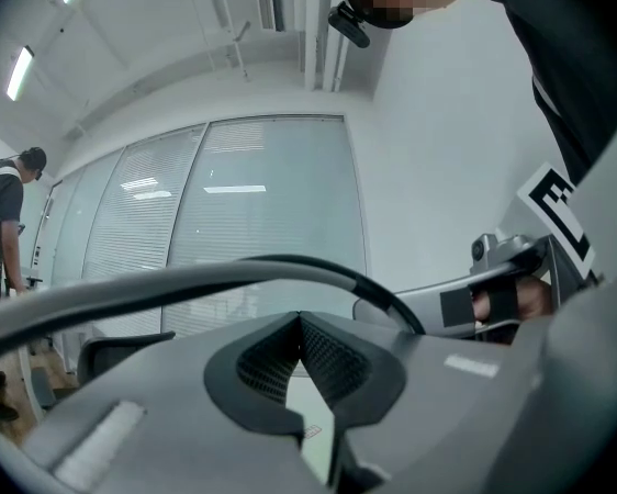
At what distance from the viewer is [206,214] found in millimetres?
823

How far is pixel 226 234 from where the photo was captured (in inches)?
31.67

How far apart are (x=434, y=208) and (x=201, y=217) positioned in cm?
115.2

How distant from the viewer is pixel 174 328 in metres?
0.686

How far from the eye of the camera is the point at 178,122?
38.28 inches

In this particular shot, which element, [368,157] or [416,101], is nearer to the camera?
[416,101]

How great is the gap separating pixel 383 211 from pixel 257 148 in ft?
2.834

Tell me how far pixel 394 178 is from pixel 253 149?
91.3 cm

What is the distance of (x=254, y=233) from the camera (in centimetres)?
81.2

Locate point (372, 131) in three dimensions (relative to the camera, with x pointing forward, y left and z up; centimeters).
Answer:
(98.3, -47.0, 81.8)

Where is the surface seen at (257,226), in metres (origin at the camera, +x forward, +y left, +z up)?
(0.820, 0.262, 0.103)

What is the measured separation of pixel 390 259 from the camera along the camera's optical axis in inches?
31.19

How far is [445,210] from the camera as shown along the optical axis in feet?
1.744

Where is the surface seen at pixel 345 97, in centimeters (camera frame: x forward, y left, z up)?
(105.9, -32.5, 124.4)

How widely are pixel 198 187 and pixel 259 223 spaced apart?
491mm

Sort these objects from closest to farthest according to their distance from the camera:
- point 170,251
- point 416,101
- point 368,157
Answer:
point 416,101
point 170,251
point 368,157

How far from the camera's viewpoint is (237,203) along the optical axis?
84.2 centimetres

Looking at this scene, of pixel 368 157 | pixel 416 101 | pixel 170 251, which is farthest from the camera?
pixel 368 157

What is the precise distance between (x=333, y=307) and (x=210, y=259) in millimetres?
655

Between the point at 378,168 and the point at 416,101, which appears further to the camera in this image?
the point at 378,168

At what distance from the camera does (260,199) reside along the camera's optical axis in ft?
2.797

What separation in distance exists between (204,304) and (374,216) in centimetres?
98.8

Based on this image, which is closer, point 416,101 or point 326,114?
point 416,101
